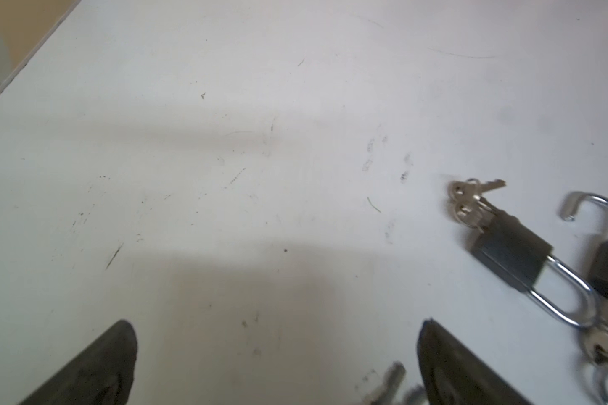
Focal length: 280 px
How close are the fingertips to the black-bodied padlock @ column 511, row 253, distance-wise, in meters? 0.134 meters
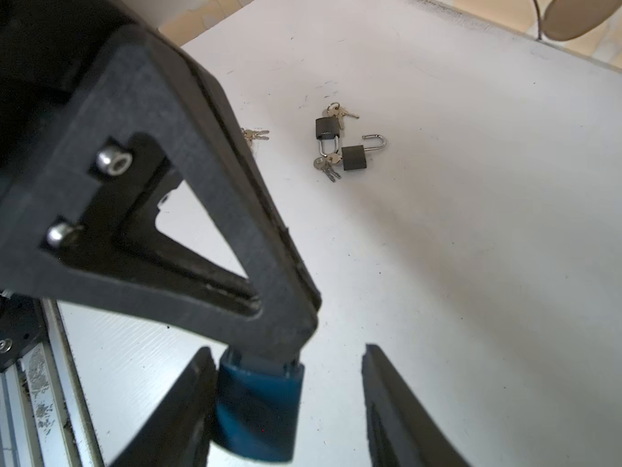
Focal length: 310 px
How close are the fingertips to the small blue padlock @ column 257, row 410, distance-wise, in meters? 0.014 meters
